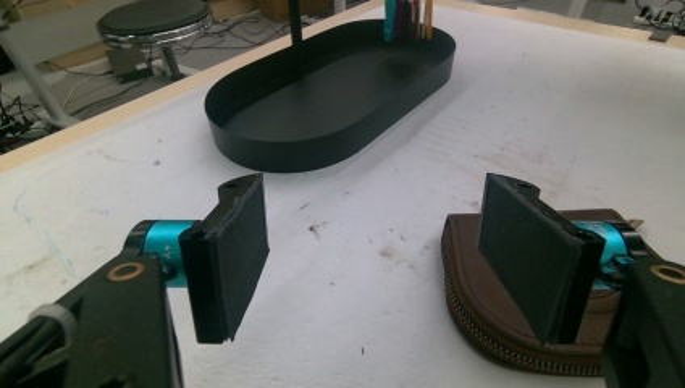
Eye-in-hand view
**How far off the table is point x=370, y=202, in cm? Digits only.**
0.0

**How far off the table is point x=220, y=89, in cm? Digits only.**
2.6

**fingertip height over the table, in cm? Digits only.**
9.3

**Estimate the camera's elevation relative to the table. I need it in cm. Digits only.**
17.7

